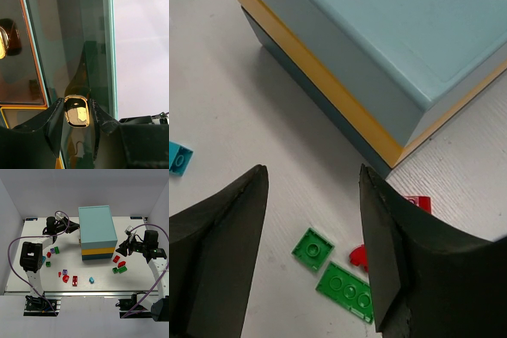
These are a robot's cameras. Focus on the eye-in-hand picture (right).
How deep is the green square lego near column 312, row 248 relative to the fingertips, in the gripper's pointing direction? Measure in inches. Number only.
1.9
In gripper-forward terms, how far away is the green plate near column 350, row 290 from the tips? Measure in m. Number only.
0.011
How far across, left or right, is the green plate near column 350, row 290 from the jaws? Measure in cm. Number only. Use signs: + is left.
-3.0
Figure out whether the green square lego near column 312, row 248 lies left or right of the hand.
left
